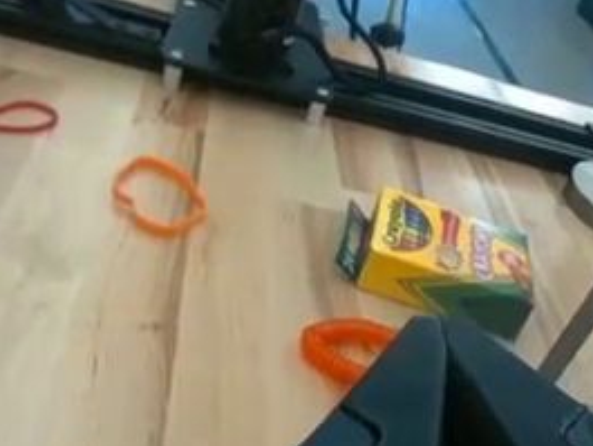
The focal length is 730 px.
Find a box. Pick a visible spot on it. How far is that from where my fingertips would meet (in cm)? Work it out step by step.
Where the fingertips would meet: at (451, 345), depth ≈ 10.9 cm
Box: at (428, 258), depth ≈ 40.1 cm
Forward = object depth − fingertip depth = 40.1 − 10.9 = 29.2 cm
Right of the fingertips ≈ 1.6 cm
Down from the fingertips ≈ 0.2 cm
Straight-line distance = √(forward² + right² + down²) = √(29.2² + 1.6² + 0.2²) = 29.2 cm
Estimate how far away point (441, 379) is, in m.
0.08
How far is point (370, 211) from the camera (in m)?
0.47
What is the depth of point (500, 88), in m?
0.73
